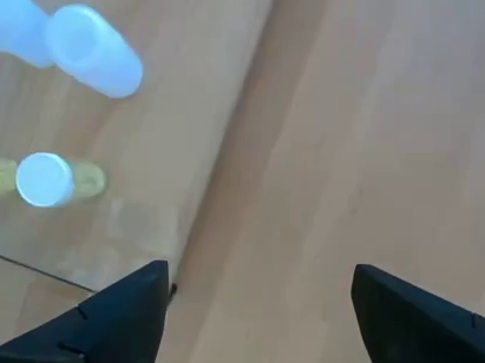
Input: How far apart are the small bottle at pixel [94, 54] and the yellowish bottle at pixel [57, 180] in real space, point to point (mm)? Answer in JSON.
Output: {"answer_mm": 64}
Input: Would the yellowish bottle at pixel [57, 180] go between two walls 12 mm apart? Answer in JSON.
Output: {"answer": false}
Input: Find the distance between the yellowish bottle at pixel [57, 180] and the camera. In mm, please. Answer in JSON.
Output: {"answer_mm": 187}
